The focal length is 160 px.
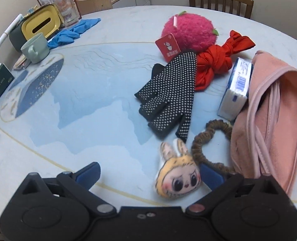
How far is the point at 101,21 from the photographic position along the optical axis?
0.433 meters

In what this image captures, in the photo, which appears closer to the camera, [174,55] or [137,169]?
[137,169]

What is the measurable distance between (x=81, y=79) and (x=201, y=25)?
22.7 cm

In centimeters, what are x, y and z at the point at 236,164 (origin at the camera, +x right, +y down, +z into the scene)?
(9.0, 4.4, 13.5)

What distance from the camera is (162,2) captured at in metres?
0.893

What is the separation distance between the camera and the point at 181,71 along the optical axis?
188 mm

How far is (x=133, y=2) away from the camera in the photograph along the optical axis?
0.688 meters

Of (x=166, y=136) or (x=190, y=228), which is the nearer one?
(x=190, y=228)

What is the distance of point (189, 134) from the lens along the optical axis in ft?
0.578

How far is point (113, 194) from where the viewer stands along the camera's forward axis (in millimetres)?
151

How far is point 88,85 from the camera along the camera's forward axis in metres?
0.248

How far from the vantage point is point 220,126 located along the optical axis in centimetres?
16.9

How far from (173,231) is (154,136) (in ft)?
0.454

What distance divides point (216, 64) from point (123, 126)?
0.155m

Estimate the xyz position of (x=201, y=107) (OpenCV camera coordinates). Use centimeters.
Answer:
(7.0, -1.8, 19.4)

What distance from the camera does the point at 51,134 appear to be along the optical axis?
0.205 meters

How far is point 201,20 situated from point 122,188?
0.858ft

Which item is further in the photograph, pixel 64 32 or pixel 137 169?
pixel 64 32

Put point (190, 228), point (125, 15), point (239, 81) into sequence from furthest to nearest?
point (125, 15) > point (239, 81) > point (190, 228)

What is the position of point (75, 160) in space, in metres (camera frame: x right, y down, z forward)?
(-0.095, 0.050, 0.177)

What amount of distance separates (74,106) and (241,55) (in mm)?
325

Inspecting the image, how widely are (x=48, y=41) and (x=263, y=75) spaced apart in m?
0.643

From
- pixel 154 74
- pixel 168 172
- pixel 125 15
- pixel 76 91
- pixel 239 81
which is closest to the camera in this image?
pixel 168 172
